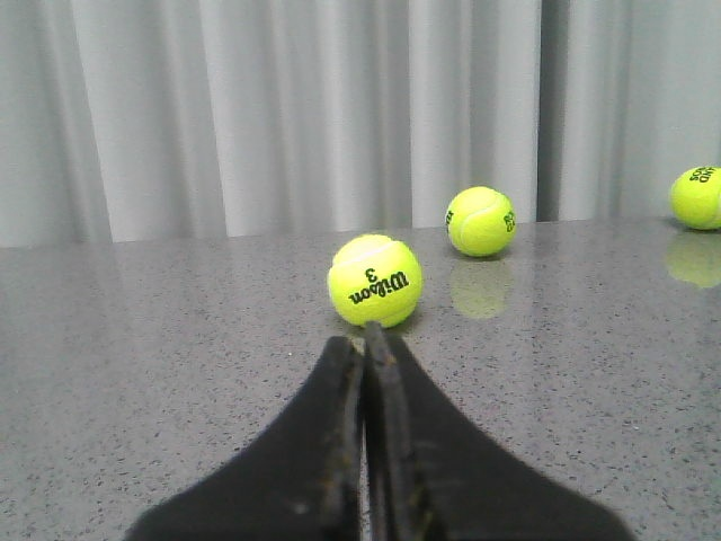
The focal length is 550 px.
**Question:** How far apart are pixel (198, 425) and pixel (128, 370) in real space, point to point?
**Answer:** Roughly 9.5 centimetres in a straight line.

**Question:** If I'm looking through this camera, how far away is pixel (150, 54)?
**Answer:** Roughly 64.0 centimetres.

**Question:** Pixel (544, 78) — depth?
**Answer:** I'd say 63.5 centimetres.

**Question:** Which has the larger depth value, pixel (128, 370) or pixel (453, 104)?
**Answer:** Farther: pixel (453, 104)

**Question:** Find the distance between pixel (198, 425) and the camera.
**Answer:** 30.2 centimetres.

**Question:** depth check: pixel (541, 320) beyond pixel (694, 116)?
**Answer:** nope

